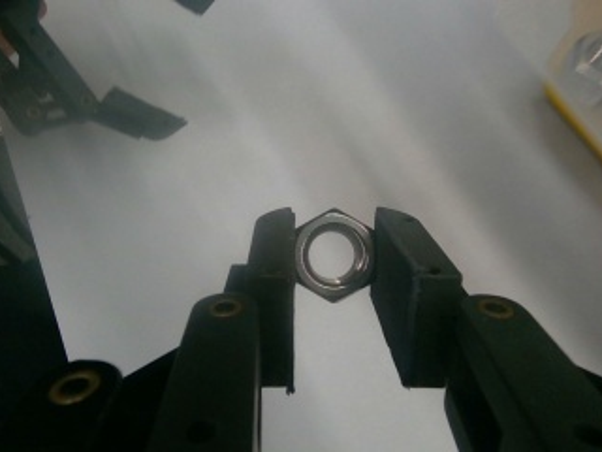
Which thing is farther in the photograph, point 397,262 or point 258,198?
point 258,198

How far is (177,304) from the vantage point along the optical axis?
0.776 feet

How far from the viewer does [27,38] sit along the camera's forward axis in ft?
0.564

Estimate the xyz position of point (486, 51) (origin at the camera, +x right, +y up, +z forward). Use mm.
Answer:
(130, 122, 287)

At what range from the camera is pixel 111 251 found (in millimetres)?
250

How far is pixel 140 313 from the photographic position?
236 millimetres

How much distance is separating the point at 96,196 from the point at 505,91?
0.916 ft

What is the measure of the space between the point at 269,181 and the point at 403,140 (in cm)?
9.1

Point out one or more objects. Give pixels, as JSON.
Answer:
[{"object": "nut", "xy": [332, 255]}]

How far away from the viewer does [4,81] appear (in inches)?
6.72

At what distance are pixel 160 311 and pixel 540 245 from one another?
0.224 metres

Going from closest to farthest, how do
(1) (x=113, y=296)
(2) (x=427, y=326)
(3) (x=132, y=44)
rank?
(2) (x=427, y=326)
(1) (x=113, y=296)
(3) (x=132, y=44)

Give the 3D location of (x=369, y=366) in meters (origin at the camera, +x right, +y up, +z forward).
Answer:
(0.037, -0.076, 0.221)

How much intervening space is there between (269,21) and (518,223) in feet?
0.732

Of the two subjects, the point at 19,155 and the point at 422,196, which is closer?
the point at 422,196

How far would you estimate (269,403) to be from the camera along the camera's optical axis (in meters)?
0.217

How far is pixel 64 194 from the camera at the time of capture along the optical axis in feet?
0.866

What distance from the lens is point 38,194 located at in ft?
0.869
